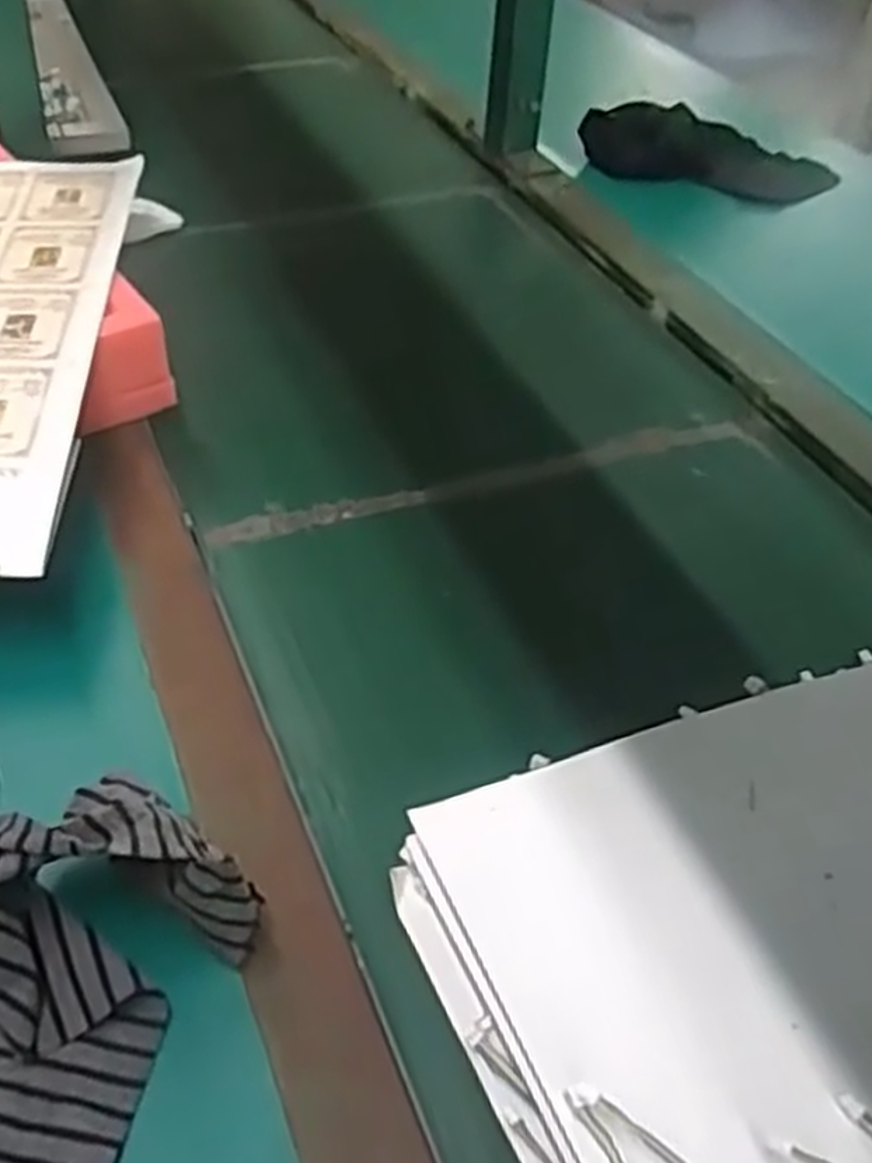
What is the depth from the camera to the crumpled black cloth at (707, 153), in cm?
104.8
